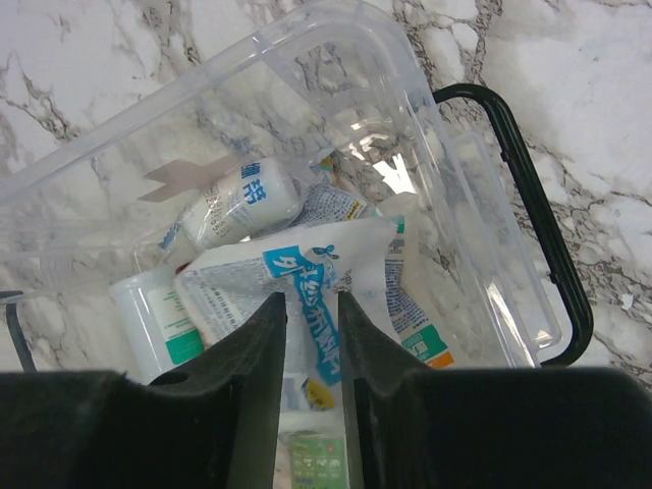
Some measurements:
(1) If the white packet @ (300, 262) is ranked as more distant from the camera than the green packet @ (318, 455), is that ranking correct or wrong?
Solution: Wrong
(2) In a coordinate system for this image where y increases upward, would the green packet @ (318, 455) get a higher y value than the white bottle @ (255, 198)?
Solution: No
